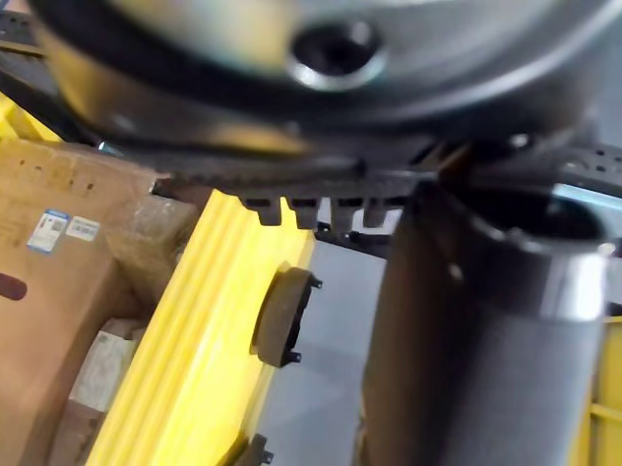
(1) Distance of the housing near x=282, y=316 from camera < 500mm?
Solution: Yes.
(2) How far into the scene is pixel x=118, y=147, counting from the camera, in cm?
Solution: 5.3cm.
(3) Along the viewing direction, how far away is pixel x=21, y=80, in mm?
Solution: 510mm.
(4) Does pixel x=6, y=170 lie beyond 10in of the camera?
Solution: Yes.
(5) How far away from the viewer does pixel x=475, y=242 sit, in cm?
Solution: 5.0cm.
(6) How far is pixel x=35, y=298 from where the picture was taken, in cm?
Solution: 41.8cm.
